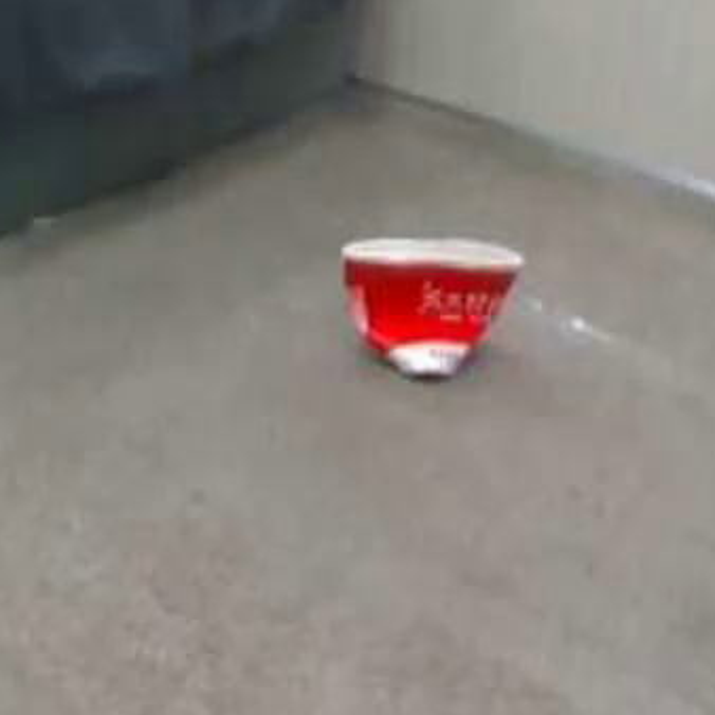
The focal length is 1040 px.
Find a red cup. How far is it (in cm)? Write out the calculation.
Location: (432, 301)
Edges: (350, 308), (504, 308)
Size in pixels = 504 − 350 = 154 px
Actual size ≈ 13.7 cm
Depth = focal length × actual size / size in pixels = 1040 × 13.7 / 154 = 92.5 cm
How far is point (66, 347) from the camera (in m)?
0.908
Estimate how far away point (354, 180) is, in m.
1.256
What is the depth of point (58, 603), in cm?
65.7
